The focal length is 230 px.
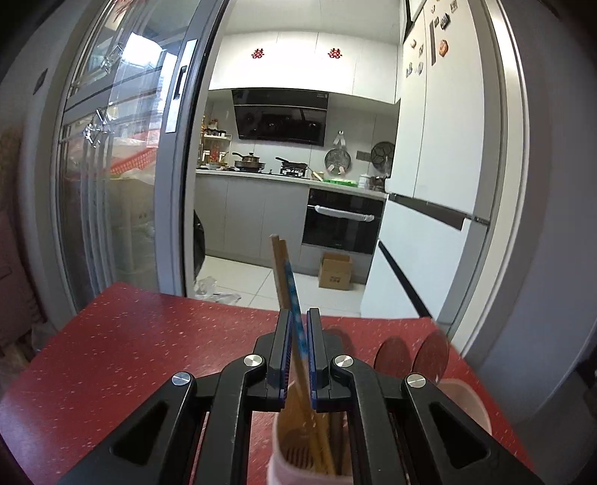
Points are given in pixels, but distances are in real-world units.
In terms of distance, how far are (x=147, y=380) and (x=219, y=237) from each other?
185.0 cm

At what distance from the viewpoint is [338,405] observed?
0.066 m

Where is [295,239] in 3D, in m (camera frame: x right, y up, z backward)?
(-0.024, 0.023, -1.897)

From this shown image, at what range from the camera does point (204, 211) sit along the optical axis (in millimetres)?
1938

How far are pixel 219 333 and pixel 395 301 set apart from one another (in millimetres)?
711

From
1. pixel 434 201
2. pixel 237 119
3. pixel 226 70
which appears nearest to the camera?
pixel 434 201

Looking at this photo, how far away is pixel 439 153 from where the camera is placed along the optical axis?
0.603 meters

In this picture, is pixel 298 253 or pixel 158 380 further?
pixel 298 253

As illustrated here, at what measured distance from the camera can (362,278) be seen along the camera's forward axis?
1.905 metres

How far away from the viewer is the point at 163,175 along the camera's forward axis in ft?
1.298

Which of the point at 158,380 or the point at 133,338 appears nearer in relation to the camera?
the point at 158,380

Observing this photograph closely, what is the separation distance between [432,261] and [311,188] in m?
1.304

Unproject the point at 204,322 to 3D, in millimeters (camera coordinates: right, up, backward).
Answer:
(-169, -141, -375)

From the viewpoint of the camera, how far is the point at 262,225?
1.902 metres

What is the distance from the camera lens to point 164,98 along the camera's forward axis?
36.1cm

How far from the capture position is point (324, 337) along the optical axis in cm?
10.1

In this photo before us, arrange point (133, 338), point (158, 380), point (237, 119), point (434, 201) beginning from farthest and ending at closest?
point (237, 119) > point (434, 201) > point (133, 338) > point (158, 380)

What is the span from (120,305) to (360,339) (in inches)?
18.73

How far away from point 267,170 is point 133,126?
1731 mm

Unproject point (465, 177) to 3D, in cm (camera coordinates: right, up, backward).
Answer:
(41.0, 16.8, -45.0)

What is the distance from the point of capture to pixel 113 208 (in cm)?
50.1

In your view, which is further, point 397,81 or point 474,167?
point 397,81

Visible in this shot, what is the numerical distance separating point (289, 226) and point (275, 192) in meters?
0.290
